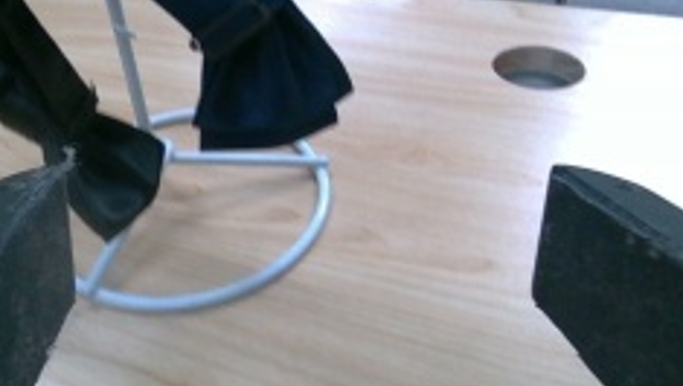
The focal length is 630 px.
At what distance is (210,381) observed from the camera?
0.22 metres

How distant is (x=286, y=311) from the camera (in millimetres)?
245

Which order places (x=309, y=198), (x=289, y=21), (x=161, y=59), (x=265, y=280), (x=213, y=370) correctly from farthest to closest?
(x=161, y=59)
(x=309, y=198)
(x=265, y=280)
(x=213, y=370)
(x=289, y=21)

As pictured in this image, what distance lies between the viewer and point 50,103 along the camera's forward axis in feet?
0.58

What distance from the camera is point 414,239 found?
274 mm

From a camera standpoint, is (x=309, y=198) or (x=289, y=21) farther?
(x=309, y=198)

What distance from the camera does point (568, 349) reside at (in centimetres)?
23.4

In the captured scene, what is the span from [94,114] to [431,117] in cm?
19.4

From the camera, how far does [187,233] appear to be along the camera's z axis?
0.28 m

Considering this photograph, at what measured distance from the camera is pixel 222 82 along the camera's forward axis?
0.18 m

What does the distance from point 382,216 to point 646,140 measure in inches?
5.43

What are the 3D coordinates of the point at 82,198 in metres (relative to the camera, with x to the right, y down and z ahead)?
(-0.083, 0.002, 0.195)

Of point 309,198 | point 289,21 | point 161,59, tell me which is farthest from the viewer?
point 161,59

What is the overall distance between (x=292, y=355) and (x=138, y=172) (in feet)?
0.28

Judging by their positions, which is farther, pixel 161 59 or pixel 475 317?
pixel 161 59

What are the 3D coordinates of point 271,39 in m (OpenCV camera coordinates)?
(-0.020, -0.045, 0.182)

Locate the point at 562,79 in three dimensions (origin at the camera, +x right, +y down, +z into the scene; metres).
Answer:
(0.121, -0.063, 0.368)

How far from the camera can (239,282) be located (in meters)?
0.25

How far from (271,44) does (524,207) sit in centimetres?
15.4

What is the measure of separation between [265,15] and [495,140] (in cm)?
18.2

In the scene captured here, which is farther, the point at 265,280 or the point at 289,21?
the point at 265,280

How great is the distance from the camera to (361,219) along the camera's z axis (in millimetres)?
284

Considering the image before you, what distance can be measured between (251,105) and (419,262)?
11.1cm
